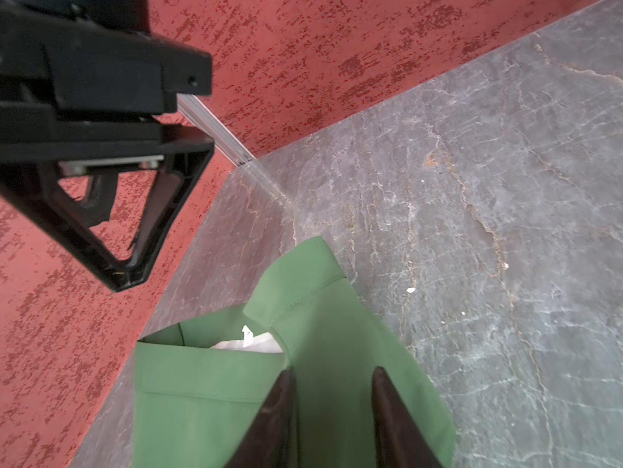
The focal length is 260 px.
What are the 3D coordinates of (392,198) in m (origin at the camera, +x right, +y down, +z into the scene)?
(0.083, -0.034, 0.262)

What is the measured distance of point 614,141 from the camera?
16.3 cm

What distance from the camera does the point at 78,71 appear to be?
0.08m

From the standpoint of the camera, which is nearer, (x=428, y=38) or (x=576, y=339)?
(x=576, y=339)

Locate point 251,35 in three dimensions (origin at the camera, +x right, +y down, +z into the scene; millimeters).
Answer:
(-96, -303, 435)

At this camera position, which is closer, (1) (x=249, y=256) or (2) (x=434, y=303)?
(2) (x=434, y=303)

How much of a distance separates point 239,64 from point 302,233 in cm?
34.5

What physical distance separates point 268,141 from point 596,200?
0.57 meters

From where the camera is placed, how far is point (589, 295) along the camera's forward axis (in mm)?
133

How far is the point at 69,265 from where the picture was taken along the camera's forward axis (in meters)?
0.41

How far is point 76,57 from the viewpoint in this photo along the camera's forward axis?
0.07 metres

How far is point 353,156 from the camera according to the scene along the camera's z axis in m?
0.34

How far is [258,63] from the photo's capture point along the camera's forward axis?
46.9 cm

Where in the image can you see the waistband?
[305,299]

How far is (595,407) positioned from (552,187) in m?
0.13

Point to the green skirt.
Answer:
(211, 405)

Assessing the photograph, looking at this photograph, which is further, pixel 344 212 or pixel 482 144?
pixel 344 212

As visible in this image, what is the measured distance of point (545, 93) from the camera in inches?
8.41

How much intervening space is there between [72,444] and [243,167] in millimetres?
480
